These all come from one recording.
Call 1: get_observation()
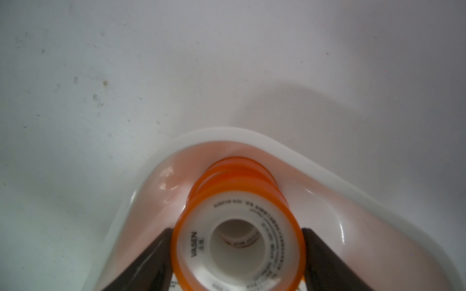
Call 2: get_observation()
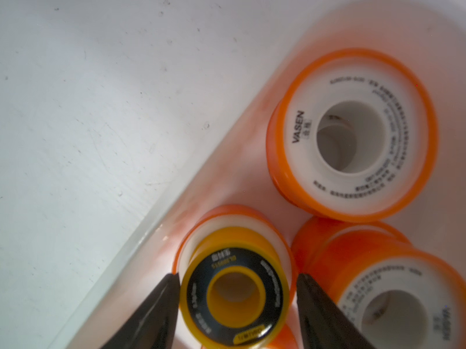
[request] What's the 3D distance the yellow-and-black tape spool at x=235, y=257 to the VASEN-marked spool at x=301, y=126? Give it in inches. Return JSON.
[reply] {"estimate_in": 2.3}
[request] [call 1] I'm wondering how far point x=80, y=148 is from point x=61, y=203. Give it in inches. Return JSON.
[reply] {"estimate_in": 2.1}
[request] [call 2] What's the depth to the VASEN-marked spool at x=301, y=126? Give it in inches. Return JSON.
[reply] {"estimate_in": 3.4}
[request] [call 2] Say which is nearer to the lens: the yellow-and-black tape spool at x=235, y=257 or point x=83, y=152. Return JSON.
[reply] {"estimate": "yellow-and-black tape spool at x=235, y=257"}
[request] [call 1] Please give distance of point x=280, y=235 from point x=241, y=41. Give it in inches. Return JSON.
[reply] {"estimate_in": 5.0}
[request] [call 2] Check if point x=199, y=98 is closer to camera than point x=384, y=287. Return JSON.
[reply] {"estimate": false}
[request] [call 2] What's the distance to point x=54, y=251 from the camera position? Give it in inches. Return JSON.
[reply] {"estimate_in": 5.4}
